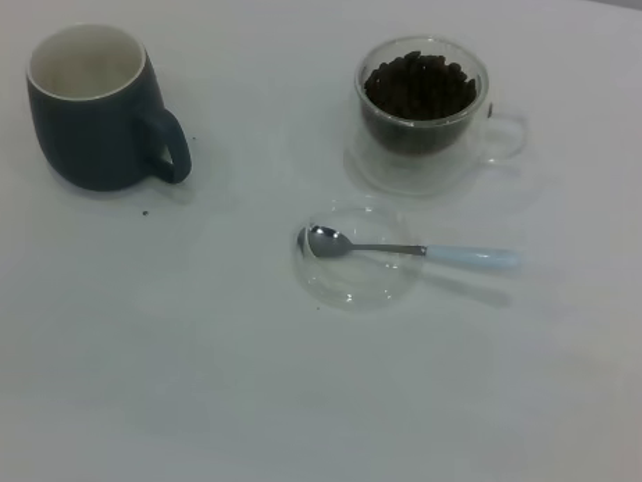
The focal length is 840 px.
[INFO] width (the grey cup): 9.3 cm
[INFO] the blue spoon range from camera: 57.5 cm
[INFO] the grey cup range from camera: 54.3 cm
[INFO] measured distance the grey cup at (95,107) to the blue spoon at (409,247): 22.7 cm
